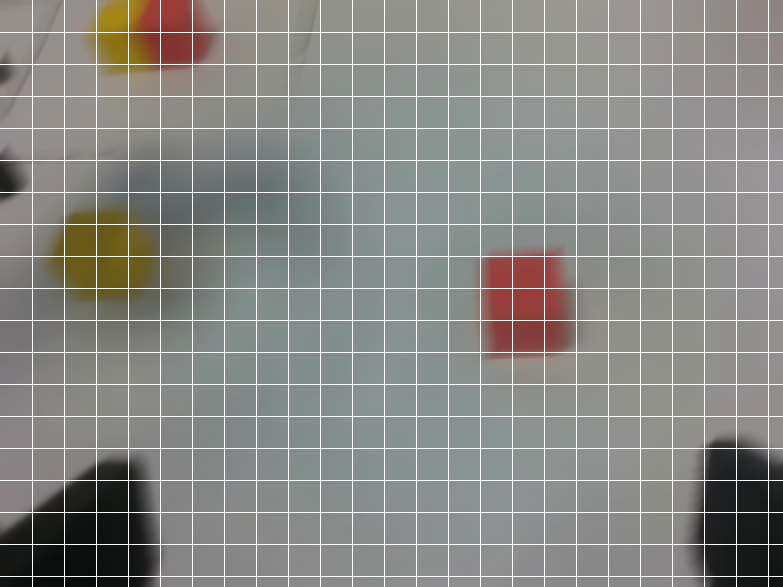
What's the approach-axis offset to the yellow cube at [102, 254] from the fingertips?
approx. 0.277 m
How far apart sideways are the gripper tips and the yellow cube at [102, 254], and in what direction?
left 0.157 m
